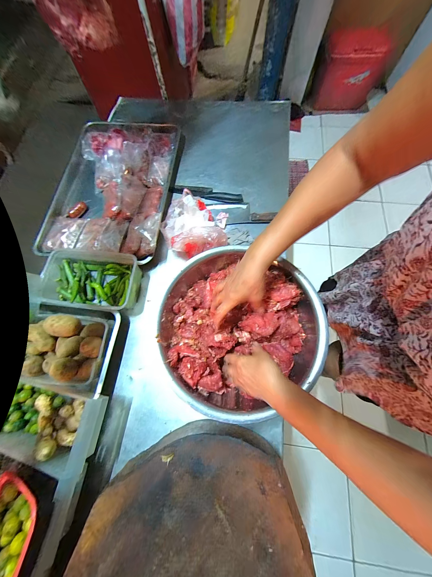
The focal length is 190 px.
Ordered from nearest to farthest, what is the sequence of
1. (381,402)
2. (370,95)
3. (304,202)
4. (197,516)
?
1. (304,202)
2. (197,516)
3. (381,402)
4. (370,95)

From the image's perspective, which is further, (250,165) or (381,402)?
(250,165)

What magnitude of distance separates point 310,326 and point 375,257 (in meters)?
0.211

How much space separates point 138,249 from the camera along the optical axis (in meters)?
0.559

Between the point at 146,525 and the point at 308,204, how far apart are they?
623 mm

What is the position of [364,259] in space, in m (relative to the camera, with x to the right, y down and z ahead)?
(0.360, -0.070, 0.466)

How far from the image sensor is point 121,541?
13.31 inches

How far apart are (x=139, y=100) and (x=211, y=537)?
141.4 centimetres

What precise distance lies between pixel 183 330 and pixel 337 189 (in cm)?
41.7

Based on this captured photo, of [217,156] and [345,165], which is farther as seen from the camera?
[217,156]

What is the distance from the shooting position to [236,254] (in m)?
0.491

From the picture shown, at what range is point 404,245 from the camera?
9.10 inches

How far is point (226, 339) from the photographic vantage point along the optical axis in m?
0.437

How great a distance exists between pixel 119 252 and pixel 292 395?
0.527m

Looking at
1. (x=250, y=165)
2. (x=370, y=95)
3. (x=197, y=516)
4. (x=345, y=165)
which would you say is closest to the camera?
(x=345, y=165)

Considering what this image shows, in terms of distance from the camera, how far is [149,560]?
328 mm

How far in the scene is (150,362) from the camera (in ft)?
1.749

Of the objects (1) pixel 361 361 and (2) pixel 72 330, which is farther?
(2) pixel 72 330

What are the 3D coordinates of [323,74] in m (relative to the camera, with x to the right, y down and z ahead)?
(0.821, -1.633, 1.471)

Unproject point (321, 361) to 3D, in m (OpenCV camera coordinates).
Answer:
(0.215, 0.149, 0.393)

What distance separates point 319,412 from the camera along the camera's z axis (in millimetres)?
269

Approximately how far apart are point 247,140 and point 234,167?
13.6 centimetres

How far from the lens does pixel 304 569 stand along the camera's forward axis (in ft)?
1.041
